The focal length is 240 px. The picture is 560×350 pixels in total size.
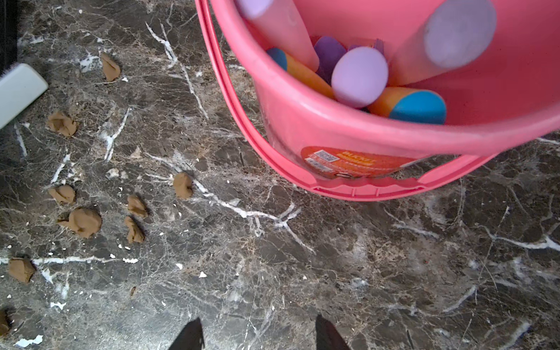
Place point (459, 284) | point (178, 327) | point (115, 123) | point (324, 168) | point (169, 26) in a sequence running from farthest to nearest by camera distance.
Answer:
point (169, 26), point (115, 123), point (459, 284), point (178, 327), point (324, 168)

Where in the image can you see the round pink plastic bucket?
(322,131)

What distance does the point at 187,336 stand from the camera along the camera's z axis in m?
0.08

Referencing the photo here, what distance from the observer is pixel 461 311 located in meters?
0.25

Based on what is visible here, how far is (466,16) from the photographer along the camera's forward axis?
0.351 feet

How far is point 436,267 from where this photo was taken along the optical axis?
0.857ft

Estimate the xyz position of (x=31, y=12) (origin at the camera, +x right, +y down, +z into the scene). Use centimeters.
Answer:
(-36.7, -22.3, 33.1)

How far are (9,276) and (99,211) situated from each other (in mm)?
123

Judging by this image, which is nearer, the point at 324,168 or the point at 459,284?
the point at 324,168

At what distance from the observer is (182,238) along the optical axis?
256 mm

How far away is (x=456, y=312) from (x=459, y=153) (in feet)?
0.74

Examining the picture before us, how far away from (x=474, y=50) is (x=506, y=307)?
0.27 metres

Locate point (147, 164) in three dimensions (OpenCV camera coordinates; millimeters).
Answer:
(-162, -11, 277)

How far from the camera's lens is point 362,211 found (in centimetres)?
27.3

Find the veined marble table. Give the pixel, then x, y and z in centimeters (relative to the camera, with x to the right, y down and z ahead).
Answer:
(396, 270), at (12.1, 9.4, 25.8)

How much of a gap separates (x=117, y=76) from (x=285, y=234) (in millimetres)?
293

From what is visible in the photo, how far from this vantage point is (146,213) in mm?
258

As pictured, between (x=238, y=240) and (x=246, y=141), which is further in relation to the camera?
(x=246, y=141)

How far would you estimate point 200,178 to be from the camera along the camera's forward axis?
0.28 meters
